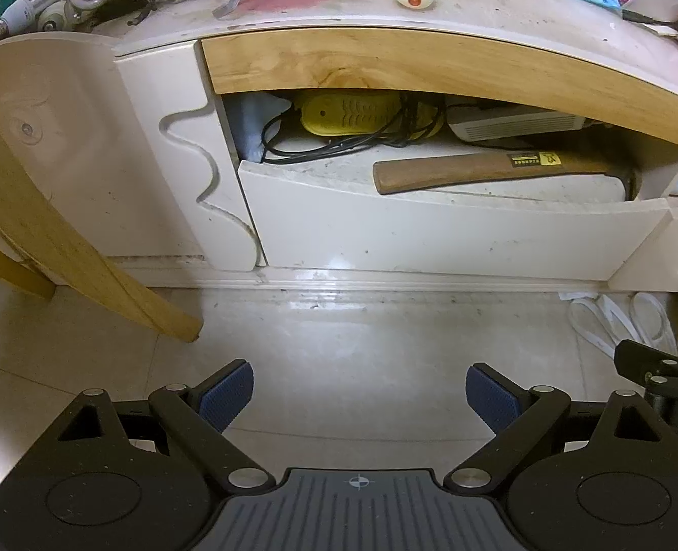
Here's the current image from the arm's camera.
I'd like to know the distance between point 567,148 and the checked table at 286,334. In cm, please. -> not in the image
Estimate depth: the wooden-handled hammer at 492,169. In cm, please. -> approx. 32.7 centimetres
Checking: how far is the open cream drawer at 441,237 from my camera right now? In cm, please. -> approx. 37.7 centimetres
I want to know how far point 501,208 is from the wooden chair leg at 82,252. In cm, please. -> approx. 37.8 centimetres
